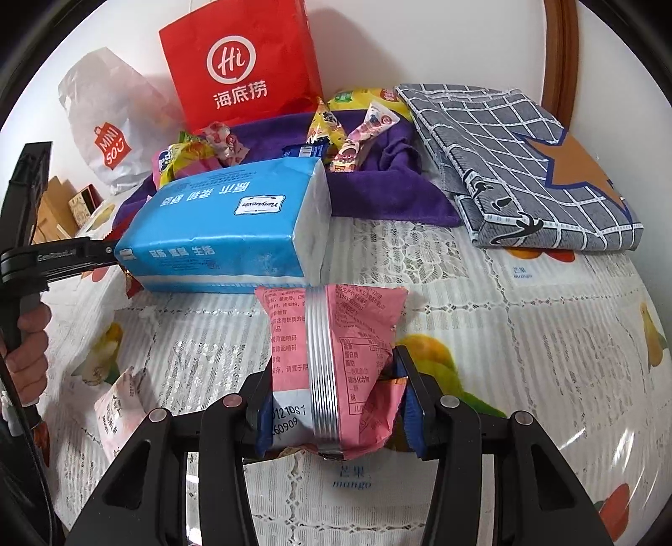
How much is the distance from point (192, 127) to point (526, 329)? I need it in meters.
0.524 m
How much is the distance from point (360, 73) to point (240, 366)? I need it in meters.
0.490 m
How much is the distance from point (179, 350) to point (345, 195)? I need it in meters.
0.166 m
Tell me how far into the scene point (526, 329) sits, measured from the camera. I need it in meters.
0.130 m
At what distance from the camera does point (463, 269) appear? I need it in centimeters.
16.3 cm
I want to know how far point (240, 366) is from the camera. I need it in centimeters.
13.7 cm
